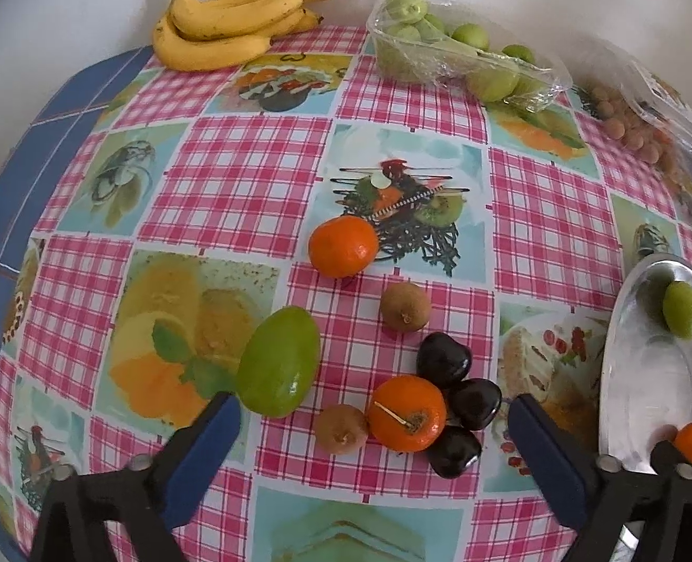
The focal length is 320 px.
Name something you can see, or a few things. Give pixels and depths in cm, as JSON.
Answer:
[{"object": "small brown fruit", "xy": [340, 428], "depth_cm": 13.6}, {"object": "green mango", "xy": [278, 360], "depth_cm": 13.9}, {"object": "tangerine", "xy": [406, 412], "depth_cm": 12.9}]

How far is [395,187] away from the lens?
209mm

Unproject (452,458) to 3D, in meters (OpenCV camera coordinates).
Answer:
(0.050, 0.085, 0.132)

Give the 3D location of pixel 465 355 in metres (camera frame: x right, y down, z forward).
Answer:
(0.058, 0.036, 0.148)

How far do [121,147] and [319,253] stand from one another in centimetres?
24.6

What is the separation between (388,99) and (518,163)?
0.121 m

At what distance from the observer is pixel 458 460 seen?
131 mm

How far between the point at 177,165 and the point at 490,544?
0.340m

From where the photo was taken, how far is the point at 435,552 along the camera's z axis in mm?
126

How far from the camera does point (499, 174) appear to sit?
215 millimetres

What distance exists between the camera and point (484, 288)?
18.3 centimetres

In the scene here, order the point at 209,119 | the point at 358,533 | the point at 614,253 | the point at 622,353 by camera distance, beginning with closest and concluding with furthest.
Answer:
the point at 358,533, the point at 622,353, the point at 614,253, the point at 209,119

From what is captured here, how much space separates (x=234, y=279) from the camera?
186mm

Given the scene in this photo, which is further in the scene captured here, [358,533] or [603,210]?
[603,210]

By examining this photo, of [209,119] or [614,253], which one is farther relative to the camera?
[209,119]

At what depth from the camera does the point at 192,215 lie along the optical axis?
0.672ft

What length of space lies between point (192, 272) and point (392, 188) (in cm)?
14.1

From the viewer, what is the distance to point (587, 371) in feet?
0.529
